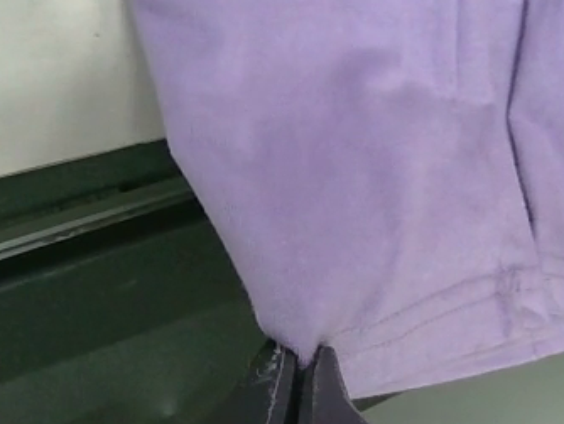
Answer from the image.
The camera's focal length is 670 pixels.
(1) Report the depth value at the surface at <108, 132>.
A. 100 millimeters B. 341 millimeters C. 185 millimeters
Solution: C
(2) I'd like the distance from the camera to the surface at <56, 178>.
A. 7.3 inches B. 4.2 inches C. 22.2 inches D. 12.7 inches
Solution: A
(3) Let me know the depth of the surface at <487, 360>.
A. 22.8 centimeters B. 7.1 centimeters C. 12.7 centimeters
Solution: A
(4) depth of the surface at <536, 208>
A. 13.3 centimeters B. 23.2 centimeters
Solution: B
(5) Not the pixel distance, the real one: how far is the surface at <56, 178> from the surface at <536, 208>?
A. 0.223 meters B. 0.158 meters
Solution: B
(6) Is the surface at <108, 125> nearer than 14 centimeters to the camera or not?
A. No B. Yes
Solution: A
